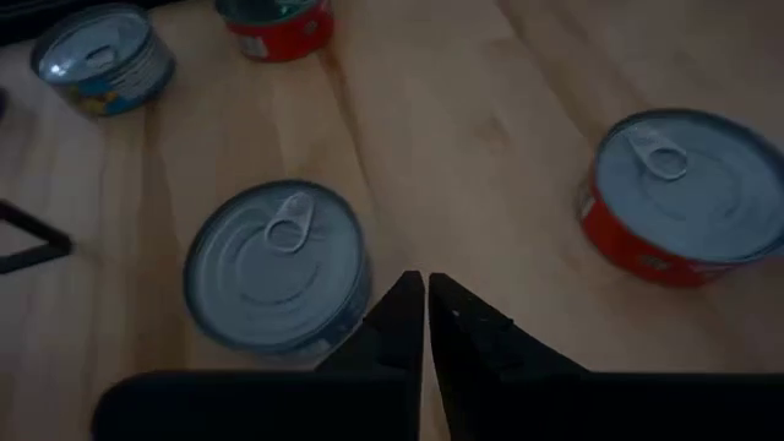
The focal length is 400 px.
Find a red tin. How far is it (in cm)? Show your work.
Position in the image: (684, 194)
Edge pixels: (681, 109), (681, 287)
Span in pixels = 287 - 109 = 178 px
Actual span ~ 8.7 cm
Distance from the camera = focal length * actual span / span in pixels = 400 * 8.7 / 178 = 19.6 cm
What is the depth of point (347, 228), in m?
0.183
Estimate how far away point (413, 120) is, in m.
0.254
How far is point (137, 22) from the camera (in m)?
0.277
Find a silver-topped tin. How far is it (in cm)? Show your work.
Position in the image: (277, 262)
Edge pixels: (268, 354), (290, 180)
Span in pixels = sqrt((290 - 268)**2 + (354 - 180)**2) = 175 px
Actual span ~ 8.2 cm
Distance from the camera = focal length * actual span / span in pixels = 400 * 8.2 / 175 = 18.7 cm
